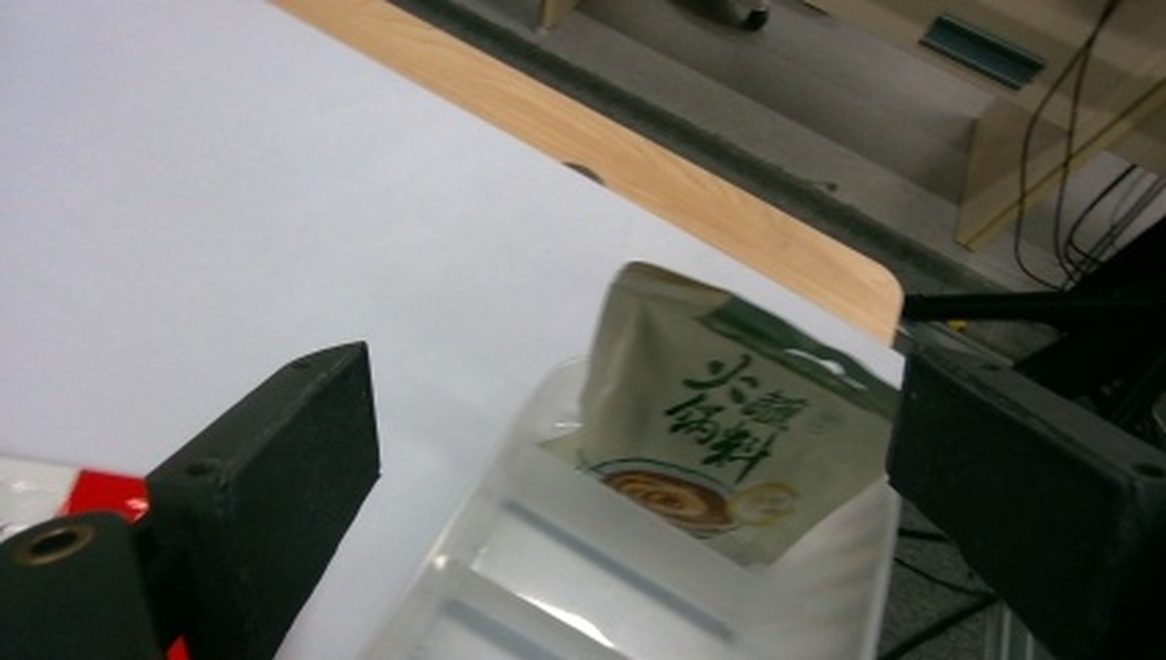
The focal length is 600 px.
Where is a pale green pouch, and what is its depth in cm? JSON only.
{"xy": [716, 441], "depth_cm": 23.4}
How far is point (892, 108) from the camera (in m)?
1.64
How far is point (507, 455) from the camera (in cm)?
25.7
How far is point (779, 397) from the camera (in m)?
0.21
